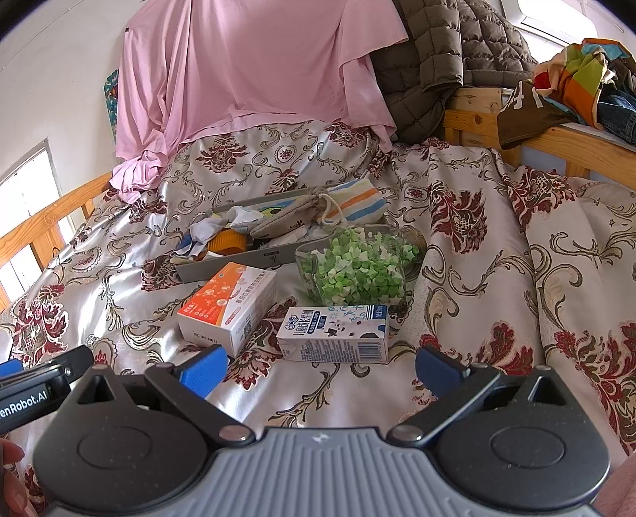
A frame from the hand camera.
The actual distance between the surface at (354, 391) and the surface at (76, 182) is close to 166 cm.
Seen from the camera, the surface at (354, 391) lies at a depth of 25 cm.
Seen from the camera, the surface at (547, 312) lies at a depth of 21 cm.
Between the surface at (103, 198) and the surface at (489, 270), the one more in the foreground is the surface at (489, 270).
